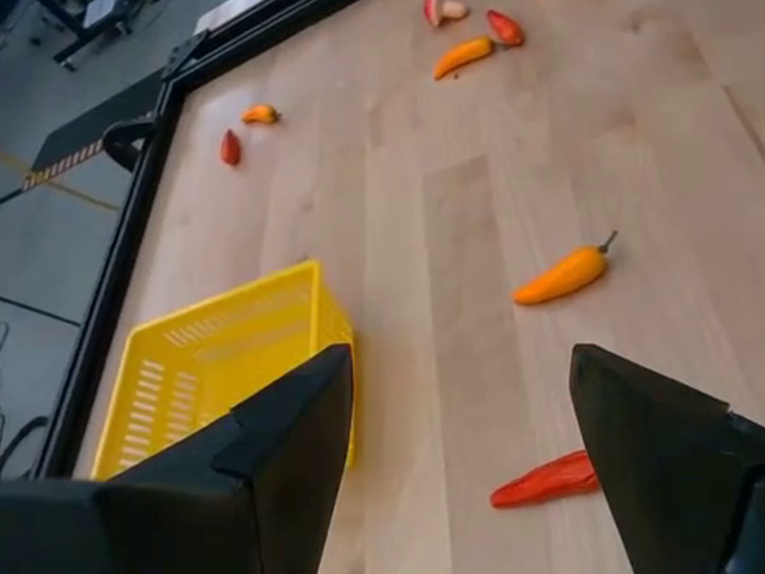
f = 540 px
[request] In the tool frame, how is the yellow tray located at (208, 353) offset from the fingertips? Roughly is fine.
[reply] Shift 153 mm left, 113 mm down and 224 mm forward.
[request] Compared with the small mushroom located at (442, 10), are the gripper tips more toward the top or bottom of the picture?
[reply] The gripper tips are nearer the bottom of the picture than the small mushroom located at (442, 10).
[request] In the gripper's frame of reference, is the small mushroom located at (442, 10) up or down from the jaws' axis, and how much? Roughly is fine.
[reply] It's 117 mm up in the gripper's frame.
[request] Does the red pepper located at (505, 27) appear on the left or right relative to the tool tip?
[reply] That's right.
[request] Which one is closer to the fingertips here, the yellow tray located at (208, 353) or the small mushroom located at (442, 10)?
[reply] closer: the yellow tray
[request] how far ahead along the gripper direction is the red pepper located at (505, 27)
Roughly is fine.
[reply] About 339 mm.
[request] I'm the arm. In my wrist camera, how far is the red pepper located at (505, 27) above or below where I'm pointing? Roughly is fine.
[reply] Estimate: 99 mm up.
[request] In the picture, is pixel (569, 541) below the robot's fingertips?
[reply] Yes.
